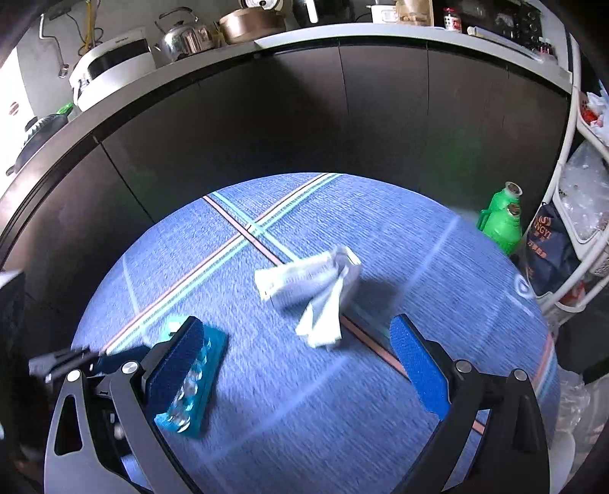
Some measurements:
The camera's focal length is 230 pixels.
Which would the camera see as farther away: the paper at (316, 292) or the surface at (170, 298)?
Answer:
Looks like the surface at (170, 298).
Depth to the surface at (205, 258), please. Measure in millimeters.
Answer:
The depth is 241 mm.
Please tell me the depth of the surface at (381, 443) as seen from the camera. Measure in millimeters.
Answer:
108 mm.
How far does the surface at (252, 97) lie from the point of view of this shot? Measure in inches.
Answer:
Its depth is about 28.5 in.
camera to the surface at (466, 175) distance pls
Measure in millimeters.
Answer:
About 723 mm from the camera.
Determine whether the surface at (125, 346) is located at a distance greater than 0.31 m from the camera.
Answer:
No
